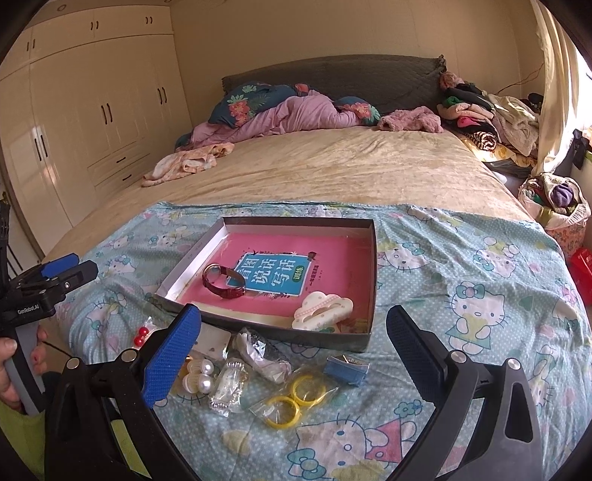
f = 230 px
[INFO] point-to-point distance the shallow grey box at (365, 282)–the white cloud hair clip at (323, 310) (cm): 9
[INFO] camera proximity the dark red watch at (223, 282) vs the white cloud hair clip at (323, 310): white cloud hair clip
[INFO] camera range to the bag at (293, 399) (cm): 20
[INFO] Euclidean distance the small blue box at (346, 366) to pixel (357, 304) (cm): 10
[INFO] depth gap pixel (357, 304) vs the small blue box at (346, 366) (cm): 8
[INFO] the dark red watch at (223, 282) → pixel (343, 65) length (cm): 203
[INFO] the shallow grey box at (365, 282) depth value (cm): 31
